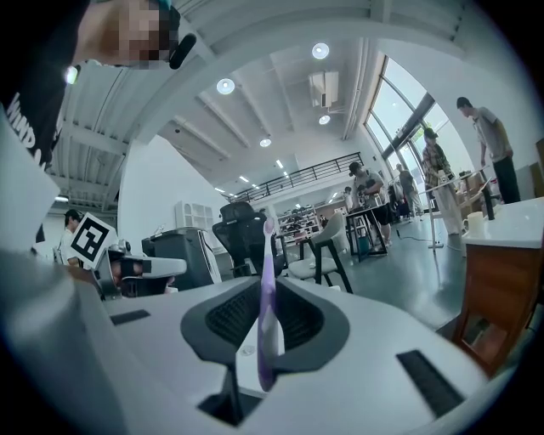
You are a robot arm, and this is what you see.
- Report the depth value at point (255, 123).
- approx. 16.3 feet
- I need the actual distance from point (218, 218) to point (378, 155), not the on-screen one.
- approx. 20.6 feet
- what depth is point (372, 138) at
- approx. 13.0 feet
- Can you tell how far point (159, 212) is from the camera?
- approx. 6.6 feet
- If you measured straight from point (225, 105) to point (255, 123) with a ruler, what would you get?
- approx. 5.0 feet
